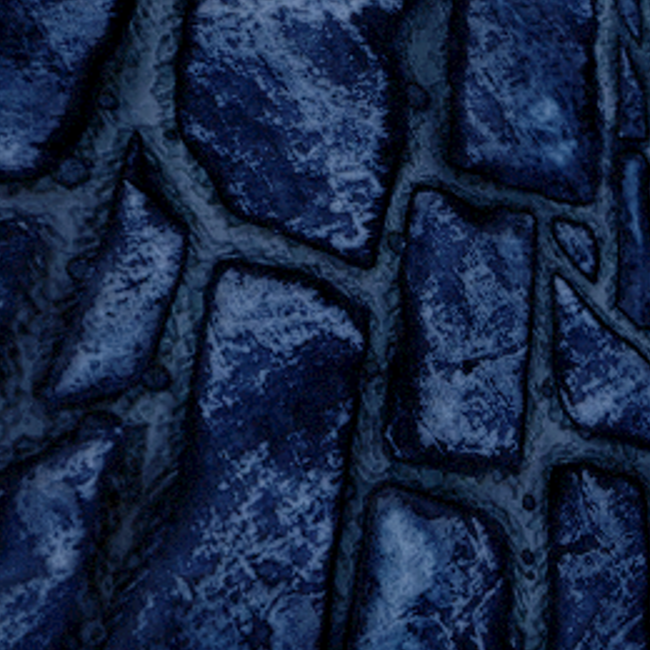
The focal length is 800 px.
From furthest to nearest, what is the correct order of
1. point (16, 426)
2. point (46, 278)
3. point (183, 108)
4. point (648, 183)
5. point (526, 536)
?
point (648, 183) > point (183, 108) > point (526, 536) > point (46, 278) > point (16, 426)

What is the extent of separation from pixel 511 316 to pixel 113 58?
31.1 inches

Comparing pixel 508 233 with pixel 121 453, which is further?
pixel 508 233

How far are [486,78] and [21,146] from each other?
961mm

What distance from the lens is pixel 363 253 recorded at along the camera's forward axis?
4.68 ft

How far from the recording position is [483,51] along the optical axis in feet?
5.88

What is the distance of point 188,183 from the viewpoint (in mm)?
1347

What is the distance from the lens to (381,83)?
1.62 meters

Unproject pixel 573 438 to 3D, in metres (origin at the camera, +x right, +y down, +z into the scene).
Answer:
(0.47, 0.22, 1.44)

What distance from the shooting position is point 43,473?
1.09 metres

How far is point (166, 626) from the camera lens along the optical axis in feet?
3.47

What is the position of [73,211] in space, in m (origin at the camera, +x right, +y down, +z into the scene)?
(-0.34, -0.16, 1.25)

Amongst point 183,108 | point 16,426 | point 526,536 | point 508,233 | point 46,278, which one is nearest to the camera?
point 16,426

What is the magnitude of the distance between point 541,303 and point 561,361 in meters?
0.12

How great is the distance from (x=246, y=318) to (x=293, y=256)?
15cm

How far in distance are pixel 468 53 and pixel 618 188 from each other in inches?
18.1

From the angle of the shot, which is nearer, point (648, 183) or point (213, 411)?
point (213, 411)

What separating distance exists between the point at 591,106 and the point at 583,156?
0.17 meters

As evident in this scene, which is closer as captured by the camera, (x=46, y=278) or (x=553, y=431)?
(x=46, y=278)

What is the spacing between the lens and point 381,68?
163 cm

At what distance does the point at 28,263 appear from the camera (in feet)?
3.92

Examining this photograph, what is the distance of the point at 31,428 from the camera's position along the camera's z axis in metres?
1.11

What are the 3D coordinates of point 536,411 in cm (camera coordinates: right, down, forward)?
(40, 16, 143)
